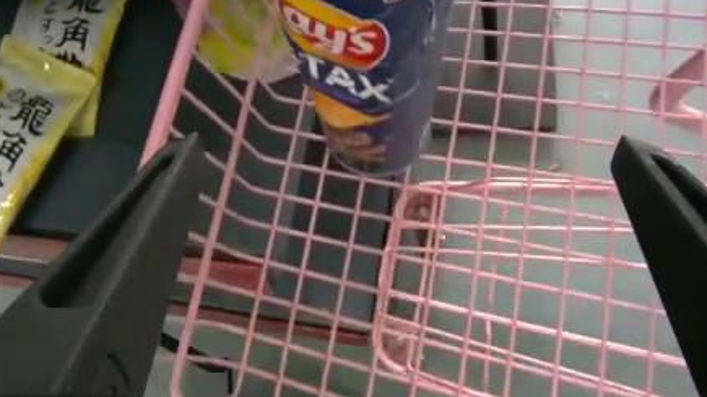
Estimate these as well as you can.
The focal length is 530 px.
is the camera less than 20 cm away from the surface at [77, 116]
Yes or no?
no
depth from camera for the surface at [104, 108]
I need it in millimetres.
The depth is 516 mm.
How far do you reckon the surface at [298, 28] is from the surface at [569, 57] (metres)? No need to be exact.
Somewhere around 0.88 m.
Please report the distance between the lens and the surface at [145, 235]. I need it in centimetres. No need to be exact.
Looks like 9 cm.
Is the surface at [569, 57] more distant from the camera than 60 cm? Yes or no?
yes
